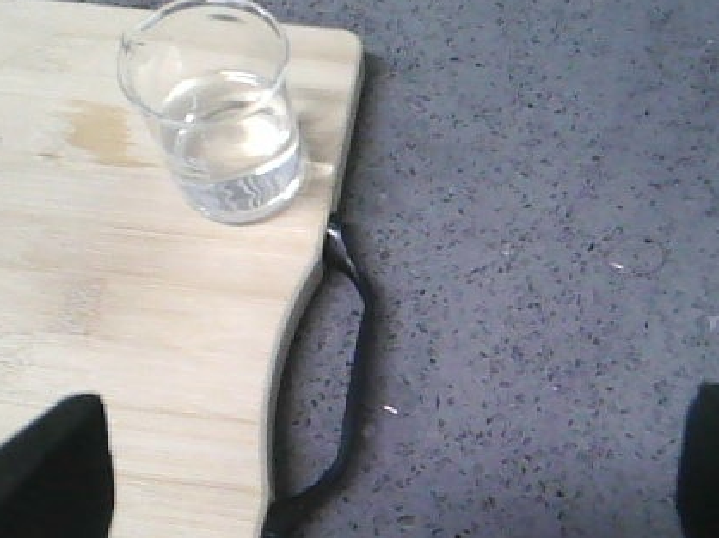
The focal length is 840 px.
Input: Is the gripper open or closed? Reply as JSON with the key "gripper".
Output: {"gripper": "open"}
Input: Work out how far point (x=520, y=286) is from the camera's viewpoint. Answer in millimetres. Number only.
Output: 288
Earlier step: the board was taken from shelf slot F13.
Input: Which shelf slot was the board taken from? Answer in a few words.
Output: Shelf slot F13
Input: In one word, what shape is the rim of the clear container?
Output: Round
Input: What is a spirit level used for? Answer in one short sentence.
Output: A spirit level is used to check whether a surface is level or upright.
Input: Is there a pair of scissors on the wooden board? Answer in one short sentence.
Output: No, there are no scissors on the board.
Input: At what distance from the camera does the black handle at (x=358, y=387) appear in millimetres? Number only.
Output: 266
